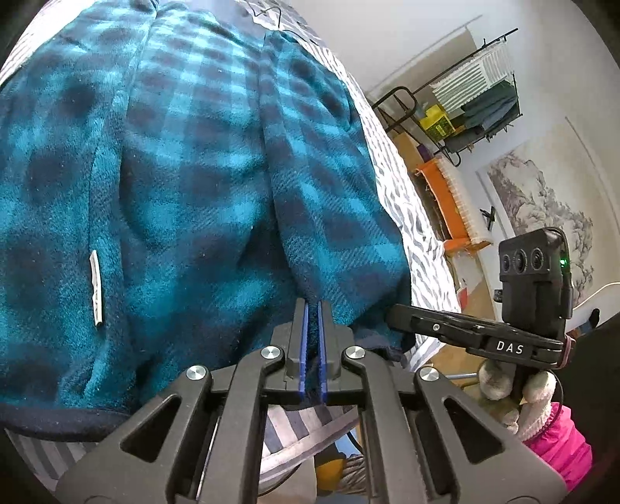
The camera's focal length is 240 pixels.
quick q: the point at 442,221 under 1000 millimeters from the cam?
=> no
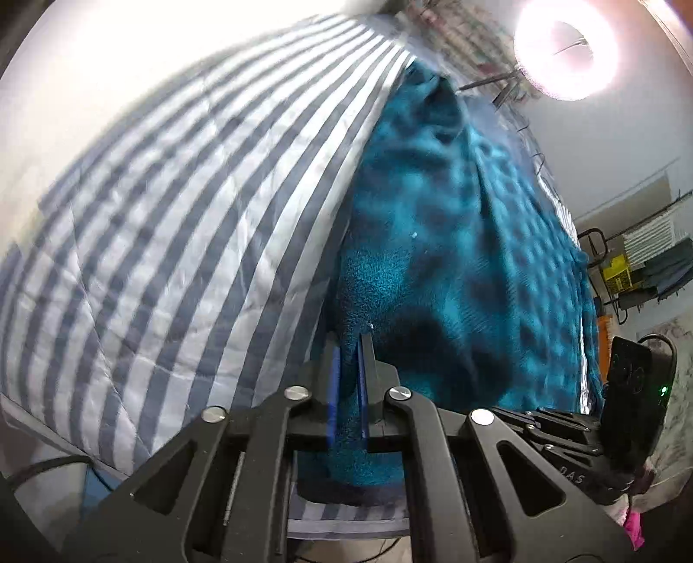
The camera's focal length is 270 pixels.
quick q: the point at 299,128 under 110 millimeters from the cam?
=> no
